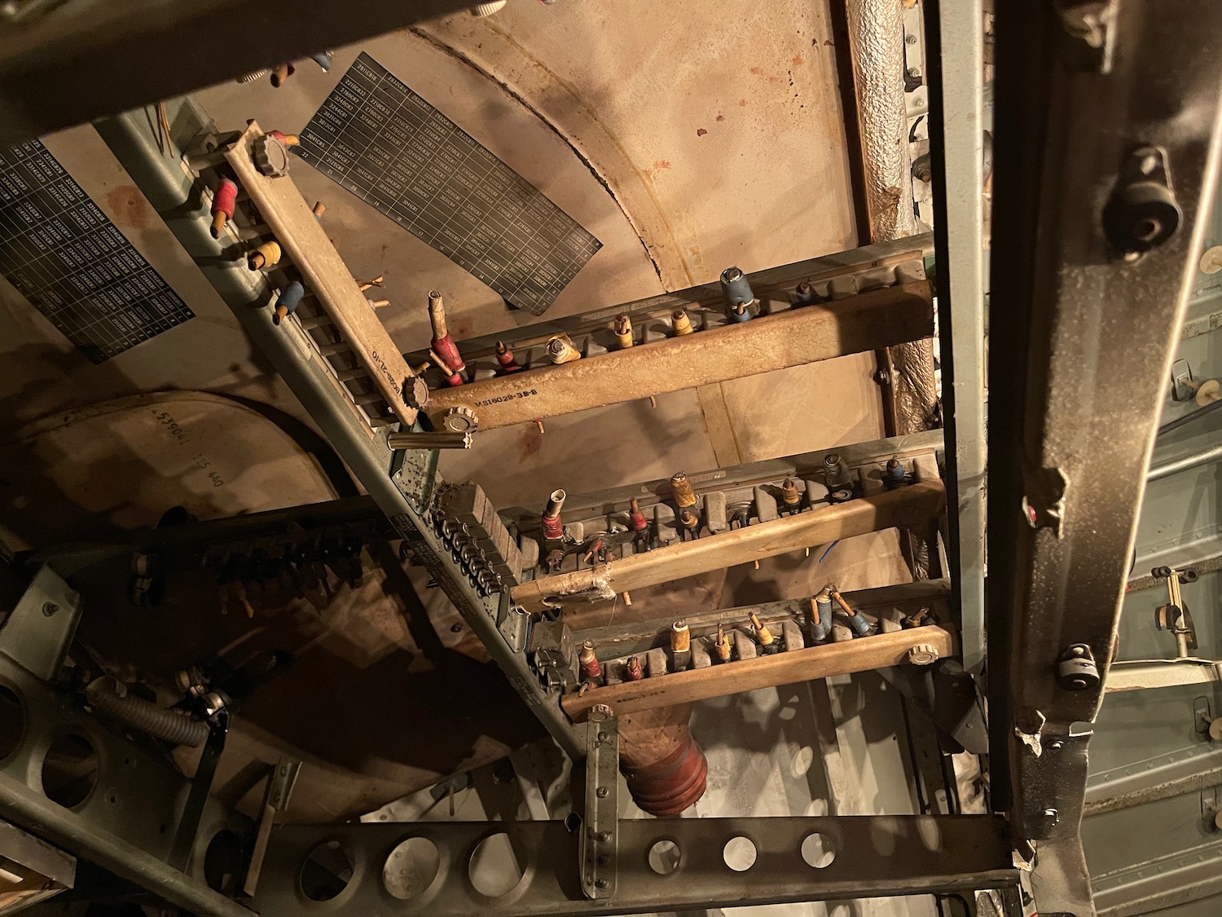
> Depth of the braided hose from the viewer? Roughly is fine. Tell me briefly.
Roughly 26 inches from the viewpoint.
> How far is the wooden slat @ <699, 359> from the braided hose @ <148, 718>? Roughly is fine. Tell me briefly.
It comes to 15 inches.
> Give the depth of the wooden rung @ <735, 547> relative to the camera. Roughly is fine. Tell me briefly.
The depth is 27 inches.
